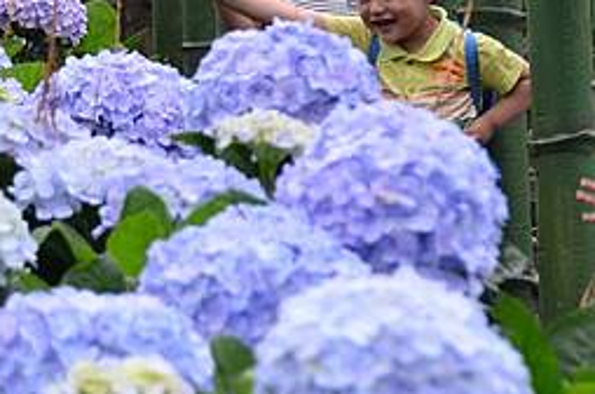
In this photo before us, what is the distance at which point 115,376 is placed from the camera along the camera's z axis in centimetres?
295

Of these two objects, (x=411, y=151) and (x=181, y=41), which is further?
(x=181, y=41)

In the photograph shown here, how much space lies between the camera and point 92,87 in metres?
4.63

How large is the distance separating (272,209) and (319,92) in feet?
2.69

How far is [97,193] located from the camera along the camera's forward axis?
13.1 feet

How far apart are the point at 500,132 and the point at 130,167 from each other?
1927mm

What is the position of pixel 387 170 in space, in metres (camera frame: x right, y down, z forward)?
(0.07, -0.02, 3.40)

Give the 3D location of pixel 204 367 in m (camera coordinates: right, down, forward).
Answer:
(-0.06, 0.11, 3.11)

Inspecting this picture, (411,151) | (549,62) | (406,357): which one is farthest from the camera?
(549,62)

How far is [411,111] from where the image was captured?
11.6ft

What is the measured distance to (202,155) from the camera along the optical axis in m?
4.14

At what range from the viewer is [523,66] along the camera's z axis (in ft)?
19.5

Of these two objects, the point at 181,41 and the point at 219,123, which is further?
the point at 181,41

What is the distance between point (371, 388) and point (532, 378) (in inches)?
18.4

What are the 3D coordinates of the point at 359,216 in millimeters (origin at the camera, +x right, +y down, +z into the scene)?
(46, 15, 3416)

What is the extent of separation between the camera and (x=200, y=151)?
4.36 meters

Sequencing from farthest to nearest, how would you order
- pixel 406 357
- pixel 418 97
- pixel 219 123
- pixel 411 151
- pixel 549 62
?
1. pixel 418 97
2. pixel 549 62
3. pixel 219 123
4. pixel 411 151
5. pixel 406 357

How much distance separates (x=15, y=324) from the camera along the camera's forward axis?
3152 millimetres

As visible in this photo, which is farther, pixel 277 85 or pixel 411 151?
pixel 277 85

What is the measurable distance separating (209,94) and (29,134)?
0.21 m

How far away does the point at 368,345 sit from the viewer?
2.81 metres

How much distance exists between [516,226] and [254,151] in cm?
133

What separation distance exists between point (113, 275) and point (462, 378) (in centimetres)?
77
